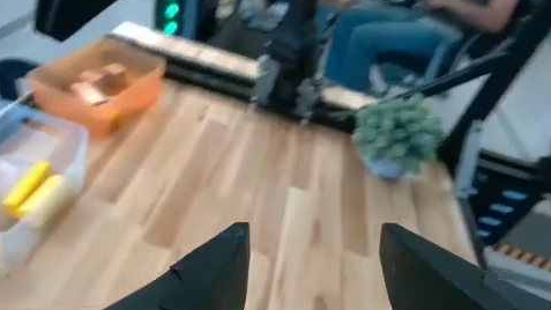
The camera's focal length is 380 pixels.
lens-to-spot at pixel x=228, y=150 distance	636mm
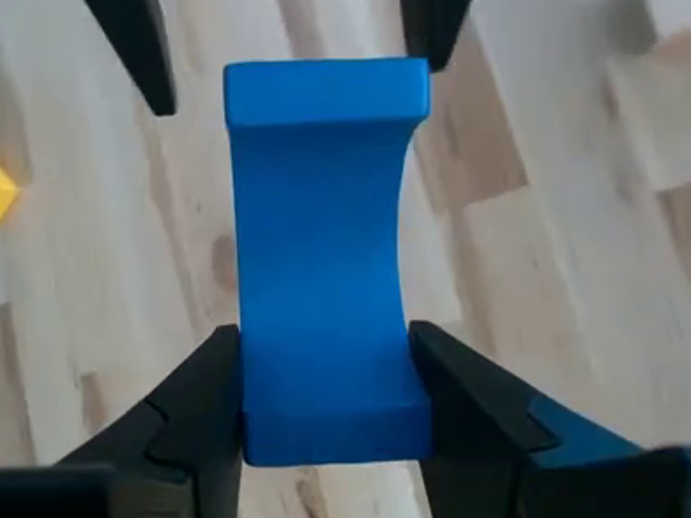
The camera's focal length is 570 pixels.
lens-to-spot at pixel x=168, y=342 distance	309mm
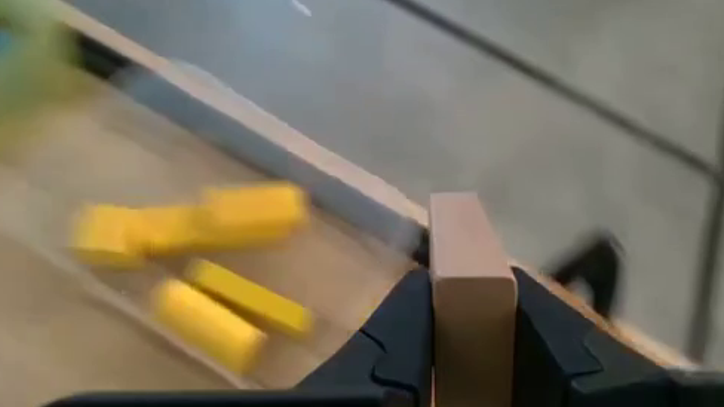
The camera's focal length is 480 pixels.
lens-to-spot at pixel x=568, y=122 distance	1282mm
